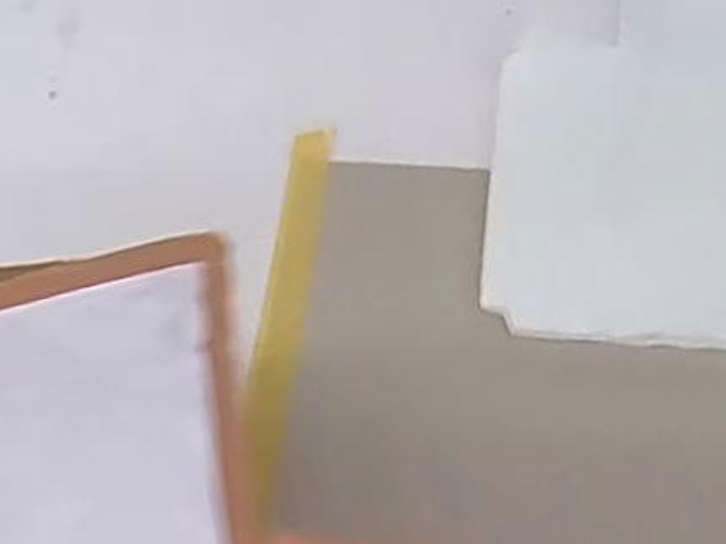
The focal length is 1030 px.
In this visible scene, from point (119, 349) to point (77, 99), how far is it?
0.727 ft

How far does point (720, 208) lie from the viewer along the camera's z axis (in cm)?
40.8

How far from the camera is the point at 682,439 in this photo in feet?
1.187

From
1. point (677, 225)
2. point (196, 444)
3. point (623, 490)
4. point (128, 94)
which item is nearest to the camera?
point (196, 444)

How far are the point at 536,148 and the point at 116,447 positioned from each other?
22.4cm

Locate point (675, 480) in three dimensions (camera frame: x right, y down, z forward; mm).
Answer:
(109, 72, 359)

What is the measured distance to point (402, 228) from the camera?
416mm

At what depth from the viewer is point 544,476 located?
369 millimetres

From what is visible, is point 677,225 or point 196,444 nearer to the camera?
point 196,444

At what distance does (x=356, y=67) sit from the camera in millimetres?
460

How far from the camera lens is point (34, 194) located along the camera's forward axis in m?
0.436

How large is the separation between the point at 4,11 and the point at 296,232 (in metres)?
0.180

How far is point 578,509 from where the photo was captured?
36.4 centimetres

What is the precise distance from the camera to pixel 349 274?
40.5cm

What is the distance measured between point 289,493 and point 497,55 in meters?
0.206

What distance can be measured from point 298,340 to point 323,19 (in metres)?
0.164

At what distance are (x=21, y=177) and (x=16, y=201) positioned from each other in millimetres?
12

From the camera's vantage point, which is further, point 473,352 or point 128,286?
point 473,352

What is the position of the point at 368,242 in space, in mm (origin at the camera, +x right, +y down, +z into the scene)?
(3, -12, 414)

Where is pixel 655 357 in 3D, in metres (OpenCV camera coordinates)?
(0.107, 0.032, 0.375)

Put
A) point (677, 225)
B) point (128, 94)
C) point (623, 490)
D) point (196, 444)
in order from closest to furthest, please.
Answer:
point (196, 444) → point (623, 490) → point (677, 225) → point (128, 94)

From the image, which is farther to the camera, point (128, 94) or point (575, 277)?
point (128, 94)

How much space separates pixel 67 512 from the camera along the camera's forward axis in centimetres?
26.4
